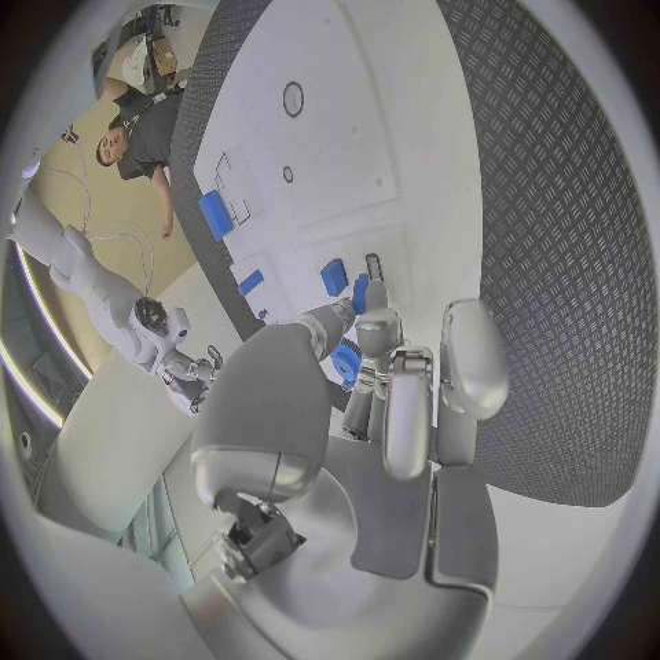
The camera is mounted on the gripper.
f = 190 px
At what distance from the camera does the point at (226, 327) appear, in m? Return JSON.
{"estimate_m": 1.445}
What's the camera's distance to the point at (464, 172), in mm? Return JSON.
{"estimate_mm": 71}
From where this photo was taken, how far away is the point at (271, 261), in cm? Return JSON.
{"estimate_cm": 23.4}
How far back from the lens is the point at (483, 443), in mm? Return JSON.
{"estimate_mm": 175}
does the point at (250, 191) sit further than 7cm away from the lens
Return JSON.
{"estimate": true}
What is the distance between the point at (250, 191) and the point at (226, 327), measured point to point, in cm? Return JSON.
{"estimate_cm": 152.3}
